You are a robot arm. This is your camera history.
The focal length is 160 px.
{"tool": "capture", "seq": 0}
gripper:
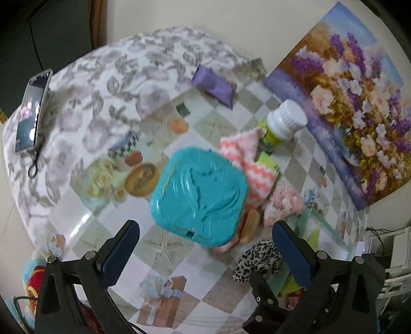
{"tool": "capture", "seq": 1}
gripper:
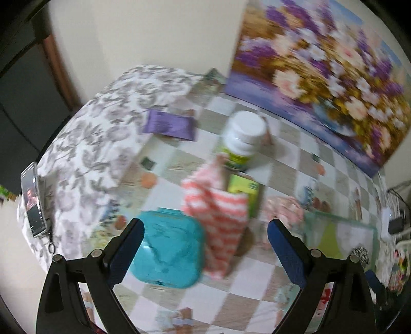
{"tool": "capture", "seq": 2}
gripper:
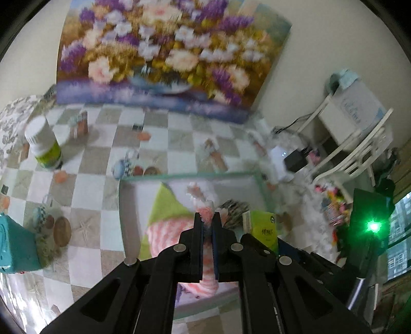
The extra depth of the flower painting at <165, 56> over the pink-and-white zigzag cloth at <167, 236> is 3.8 inches.
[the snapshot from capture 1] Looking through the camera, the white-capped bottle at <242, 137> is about 8.2 inches away.
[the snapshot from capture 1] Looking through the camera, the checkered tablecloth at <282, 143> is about 12.9 inches away.
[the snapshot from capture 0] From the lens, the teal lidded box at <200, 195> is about 5.2 inches away.
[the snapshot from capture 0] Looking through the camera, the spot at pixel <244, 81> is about 13.4 inches away.
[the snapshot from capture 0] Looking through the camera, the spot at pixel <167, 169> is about 5.4 inches away.
